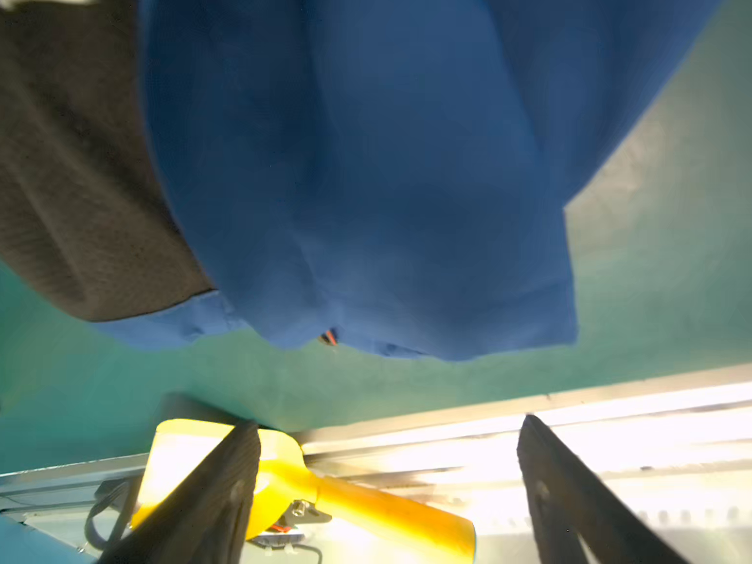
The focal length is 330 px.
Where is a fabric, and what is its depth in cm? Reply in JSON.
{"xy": [29, 153], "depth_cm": 9.4}
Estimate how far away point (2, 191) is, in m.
0.104
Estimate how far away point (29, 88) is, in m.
0.084
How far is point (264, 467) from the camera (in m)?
0.194
